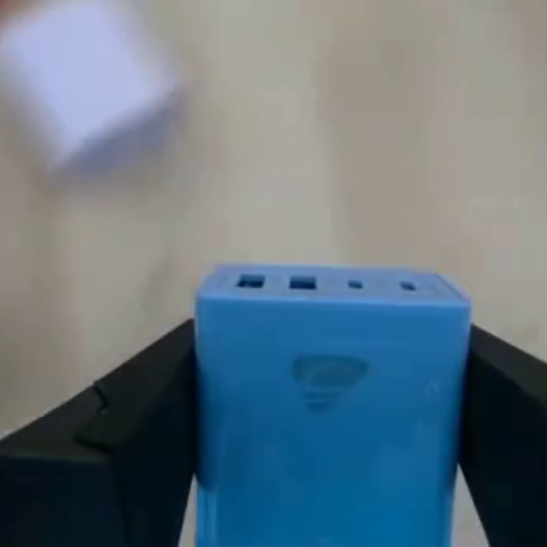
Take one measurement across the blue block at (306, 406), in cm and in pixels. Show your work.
Actual size ≈ 4.2 cm
Edge pixels: (199, 406), (459, 406)
Size in pixels = 459 - 199 = 260 px
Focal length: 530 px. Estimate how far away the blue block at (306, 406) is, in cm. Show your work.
Distance from the camera = focal length · actual size / size in pixels = 530 · 4.2 / 260 = 8.6 cm
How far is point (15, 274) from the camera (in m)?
0.167
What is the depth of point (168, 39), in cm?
18.9
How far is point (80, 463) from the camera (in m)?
0.052
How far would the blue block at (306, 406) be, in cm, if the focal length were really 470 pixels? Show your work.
Distance from the camera = focal length · actual size / size in pixels = 470 · 4.2 / 260 = 7.6 cm
